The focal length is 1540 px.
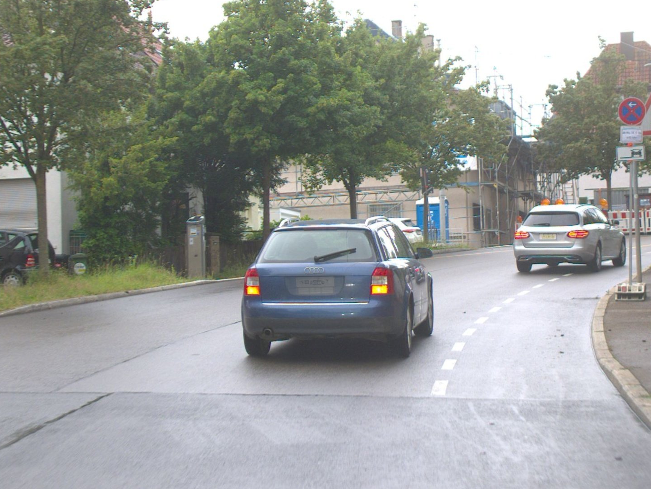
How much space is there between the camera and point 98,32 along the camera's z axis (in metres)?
29.4

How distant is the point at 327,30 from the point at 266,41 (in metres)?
2.07

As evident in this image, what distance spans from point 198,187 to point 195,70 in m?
3.10

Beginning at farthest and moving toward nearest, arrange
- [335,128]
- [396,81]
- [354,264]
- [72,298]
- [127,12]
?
[396,81]
[335,128]
[127,12]
[72,298]
[354,264]

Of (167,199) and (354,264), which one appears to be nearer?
(354,264)

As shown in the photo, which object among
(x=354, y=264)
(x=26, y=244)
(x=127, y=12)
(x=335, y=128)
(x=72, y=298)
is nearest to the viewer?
(x=354, y=264)

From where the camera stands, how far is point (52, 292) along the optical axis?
26693 millimetres

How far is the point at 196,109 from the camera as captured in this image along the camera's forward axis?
39326mm

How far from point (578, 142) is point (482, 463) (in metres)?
59.2

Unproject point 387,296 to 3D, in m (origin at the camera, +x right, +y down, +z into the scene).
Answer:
(0.60, 0.50, 14.99)

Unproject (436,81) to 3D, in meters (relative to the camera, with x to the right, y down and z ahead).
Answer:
(3.46, -5.05, 48.25)

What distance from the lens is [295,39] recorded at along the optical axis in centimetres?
3947

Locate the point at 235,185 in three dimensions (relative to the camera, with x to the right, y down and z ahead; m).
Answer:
(-2.46, -1.60, 41.88)

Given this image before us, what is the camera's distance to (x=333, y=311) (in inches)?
581

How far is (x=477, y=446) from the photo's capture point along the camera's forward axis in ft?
32.6

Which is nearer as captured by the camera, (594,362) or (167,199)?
(594,362)

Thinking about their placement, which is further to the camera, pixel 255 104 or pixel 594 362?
pixel 255 104

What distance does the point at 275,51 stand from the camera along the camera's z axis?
3947 centimetres

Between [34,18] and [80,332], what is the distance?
33.5ft

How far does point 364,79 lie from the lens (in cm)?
4076

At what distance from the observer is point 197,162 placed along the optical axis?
40508 mm

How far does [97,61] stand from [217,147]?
13.0 m

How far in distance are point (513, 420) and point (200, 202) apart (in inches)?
1441
